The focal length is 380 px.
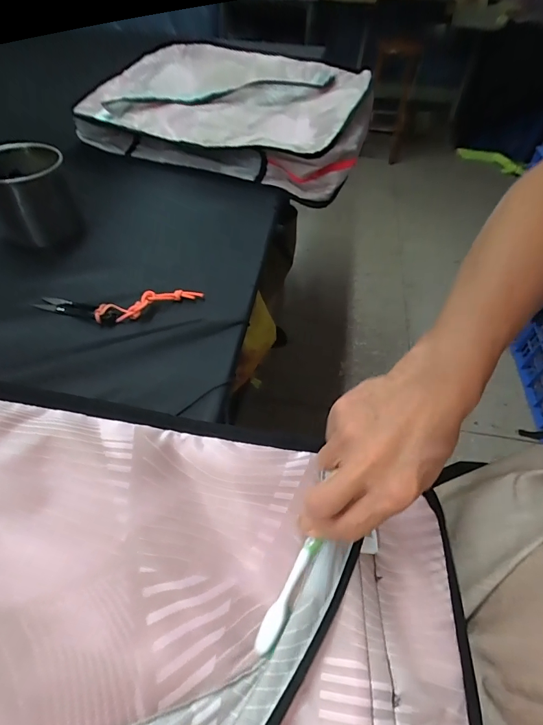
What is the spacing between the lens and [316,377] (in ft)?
4.305

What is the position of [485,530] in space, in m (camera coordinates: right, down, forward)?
(0.177, 0.139, 0.315)

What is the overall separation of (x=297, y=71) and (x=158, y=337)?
68.3 cm

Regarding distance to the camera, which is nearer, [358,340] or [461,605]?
[461,605]

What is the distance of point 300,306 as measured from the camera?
141.4cm

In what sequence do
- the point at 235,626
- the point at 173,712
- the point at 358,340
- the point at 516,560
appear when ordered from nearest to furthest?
1. the point at 173,712
2. the point at 235,626
3. the point at 516,560
4. the point at 358,340

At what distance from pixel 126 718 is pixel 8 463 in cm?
16.2

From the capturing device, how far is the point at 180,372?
395mm

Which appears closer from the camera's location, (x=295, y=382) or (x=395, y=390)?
(x=395, y=390)

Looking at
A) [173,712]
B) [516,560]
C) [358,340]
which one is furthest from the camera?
[358,340]

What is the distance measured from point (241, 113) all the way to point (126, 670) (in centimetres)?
83.4

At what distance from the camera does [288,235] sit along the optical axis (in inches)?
40.81

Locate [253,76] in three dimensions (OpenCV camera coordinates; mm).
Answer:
(-38, -615, 822)

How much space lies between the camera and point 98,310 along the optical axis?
1.366 ft

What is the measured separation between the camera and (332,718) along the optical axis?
231 mm

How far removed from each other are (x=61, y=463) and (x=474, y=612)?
1.058 ft

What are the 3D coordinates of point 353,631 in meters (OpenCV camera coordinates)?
(0.055, 0.181, 0.257)

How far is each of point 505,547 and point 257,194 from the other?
1.913ft

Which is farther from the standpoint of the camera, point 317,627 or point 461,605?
point 461,605

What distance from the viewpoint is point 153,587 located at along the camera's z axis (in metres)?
0.248

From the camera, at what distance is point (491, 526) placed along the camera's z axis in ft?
1.029

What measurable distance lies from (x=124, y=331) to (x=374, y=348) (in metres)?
1.174

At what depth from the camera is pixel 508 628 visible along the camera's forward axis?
26.9 centimetres
